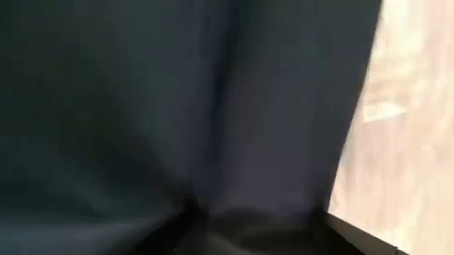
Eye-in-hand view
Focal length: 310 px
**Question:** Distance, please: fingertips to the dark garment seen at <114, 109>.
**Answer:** 61 mm.

